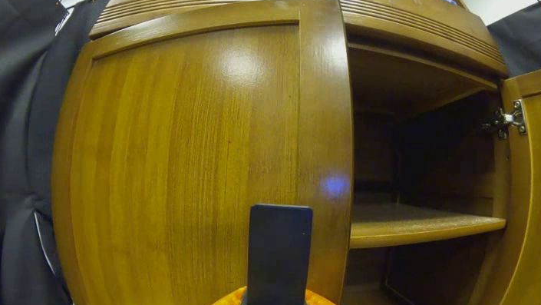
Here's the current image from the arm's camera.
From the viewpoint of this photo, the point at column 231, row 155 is 14.8cm away.
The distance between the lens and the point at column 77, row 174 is 16.6cm.
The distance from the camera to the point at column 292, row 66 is 14.4cm.
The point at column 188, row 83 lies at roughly 15.9cm from the camera.
